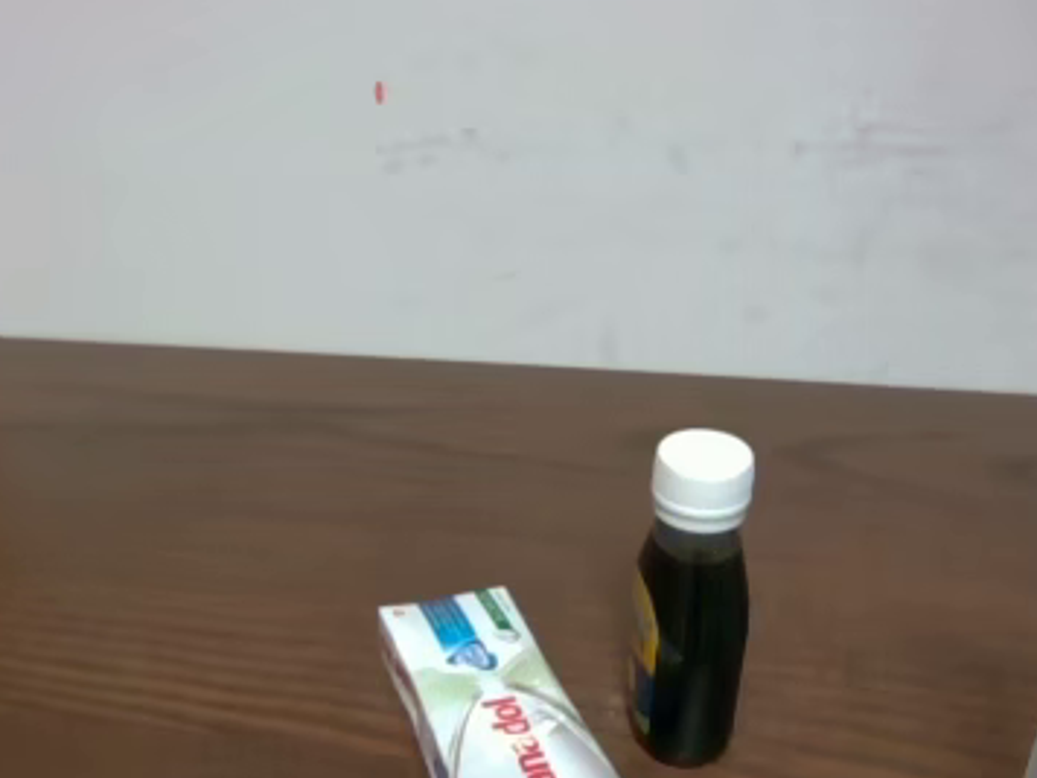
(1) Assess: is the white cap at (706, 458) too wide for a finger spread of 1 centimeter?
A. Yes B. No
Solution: A. Yes
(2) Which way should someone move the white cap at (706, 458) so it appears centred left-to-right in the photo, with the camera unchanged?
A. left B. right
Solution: A. left
